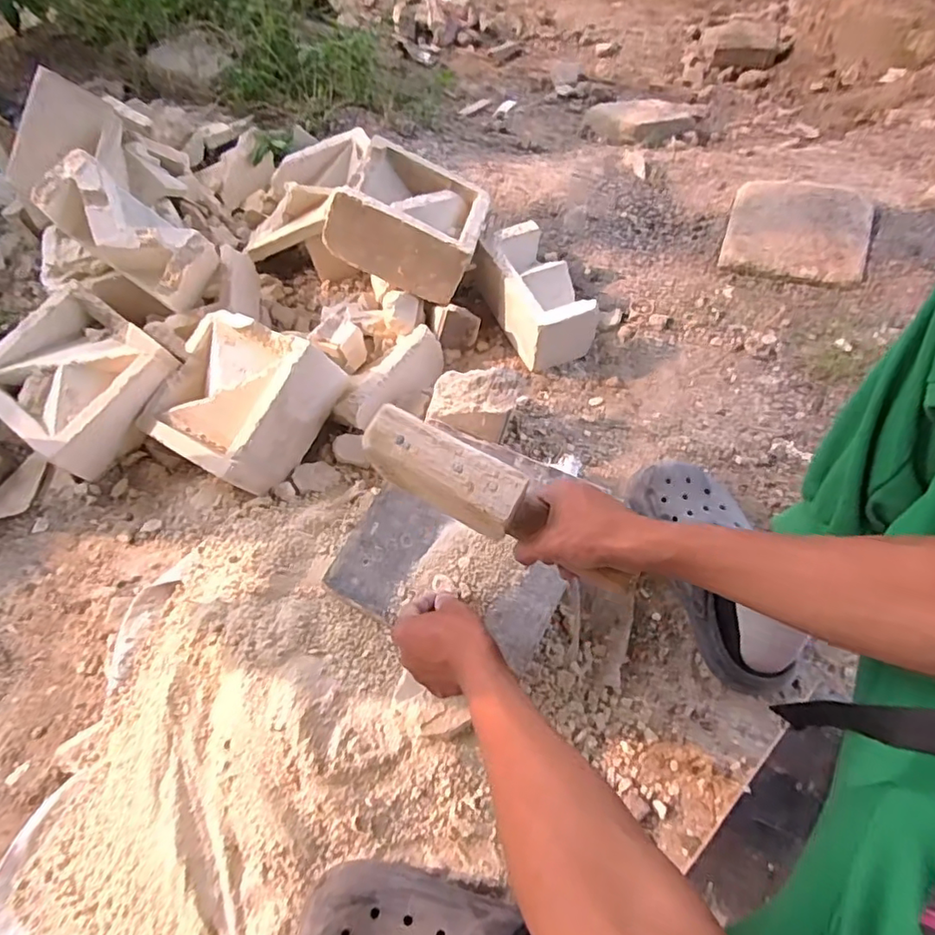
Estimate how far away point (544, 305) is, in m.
0.82
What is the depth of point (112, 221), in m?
0.75
